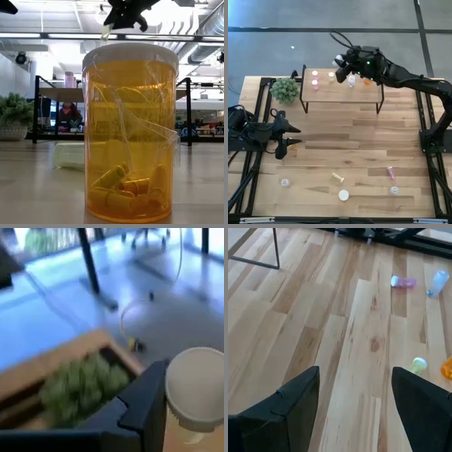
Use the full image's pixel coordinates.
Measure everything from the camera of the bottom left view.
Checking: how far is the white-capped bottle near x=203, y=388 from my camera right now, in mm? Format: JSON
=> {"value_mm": 91}
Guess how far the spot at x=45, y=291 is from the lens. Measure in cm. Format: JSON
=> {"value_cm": 294.1}
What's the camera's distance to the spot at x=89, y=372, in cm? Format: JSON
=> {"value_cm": 45.5}
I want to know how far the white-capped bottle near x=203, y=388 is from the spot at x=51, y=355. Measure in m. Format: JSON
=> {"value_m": 0.655}
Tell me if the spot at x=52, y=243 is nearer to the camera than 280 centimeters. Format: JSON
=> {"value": false}
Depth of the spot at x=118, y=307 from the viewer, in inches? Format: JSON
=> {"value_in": 96.8}
